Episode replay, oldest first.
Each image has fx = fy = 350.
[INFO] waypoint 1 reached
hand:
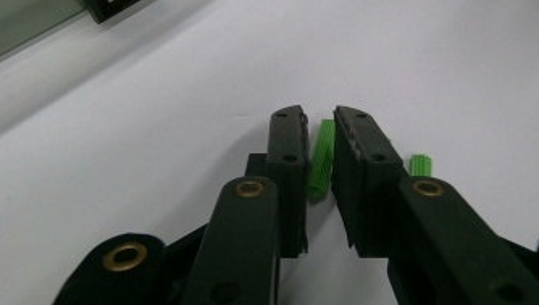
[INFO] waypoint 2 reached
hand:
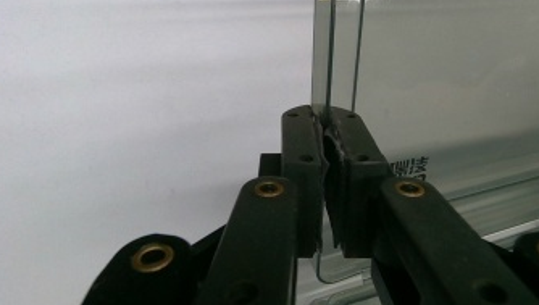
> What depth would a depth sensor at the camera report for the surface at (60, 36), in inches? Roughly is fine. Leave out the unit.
7
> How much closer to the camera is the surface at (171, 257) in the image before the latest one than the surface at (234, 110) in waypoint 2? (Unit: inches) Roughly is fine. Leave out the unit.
5
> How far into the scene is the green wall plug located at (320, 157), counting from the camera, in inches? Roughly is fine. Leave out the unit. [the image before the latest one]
4
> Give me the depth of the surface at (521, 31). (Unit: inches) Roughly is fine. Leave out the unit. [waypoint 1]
6
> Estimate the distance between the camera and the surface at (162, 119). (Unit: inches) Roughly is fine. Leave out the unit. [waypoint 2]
7
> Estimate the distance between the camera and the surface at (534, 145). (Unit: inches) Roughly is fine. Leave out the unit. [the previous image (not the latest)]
5
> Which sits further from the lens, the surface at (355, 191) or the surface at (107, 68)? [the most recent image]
surface at (107, 68)
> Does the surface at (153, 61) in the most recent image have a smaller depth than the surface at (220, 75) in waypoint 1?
No
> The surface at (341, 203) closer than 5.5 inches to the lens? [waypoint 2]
Yes
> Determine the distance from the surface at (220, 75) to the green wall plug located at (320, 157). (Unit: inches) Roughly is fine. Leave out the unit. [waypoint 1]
2
